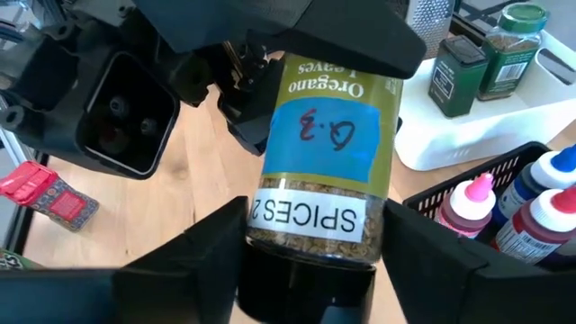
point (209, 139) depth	17.5 inches
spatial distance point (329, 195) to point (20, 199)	15.5 inches
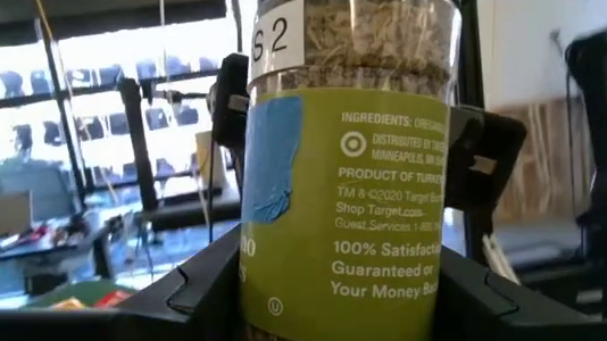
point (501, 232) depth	125.7 inches
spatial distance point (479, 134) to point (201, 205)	36.6 inches
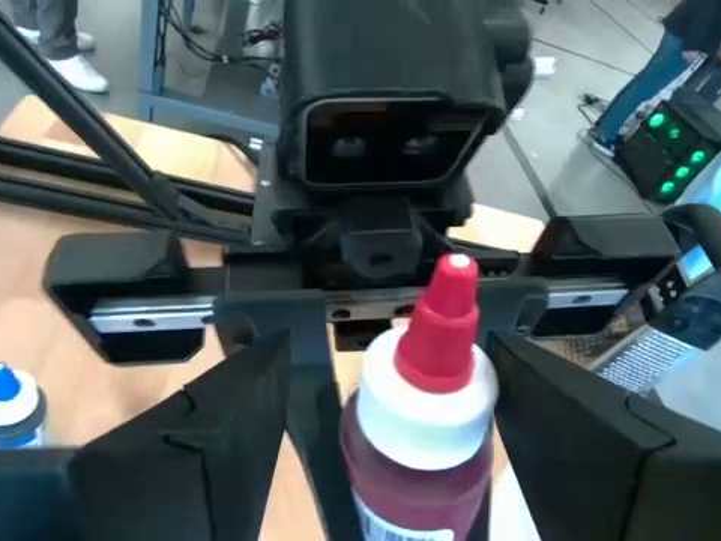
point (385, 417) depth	3.6 inches
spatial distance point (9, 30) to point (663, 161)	141.6 inches
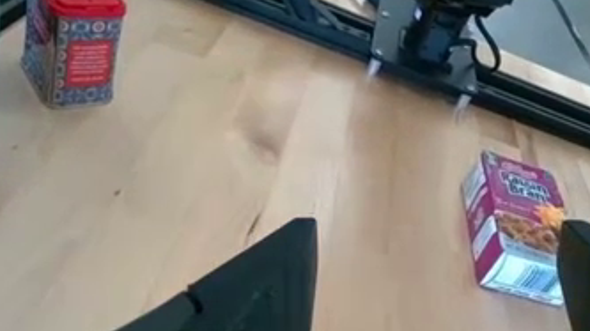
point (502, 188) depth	17.7 inches
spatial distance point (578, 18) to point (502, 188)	162.2 inches
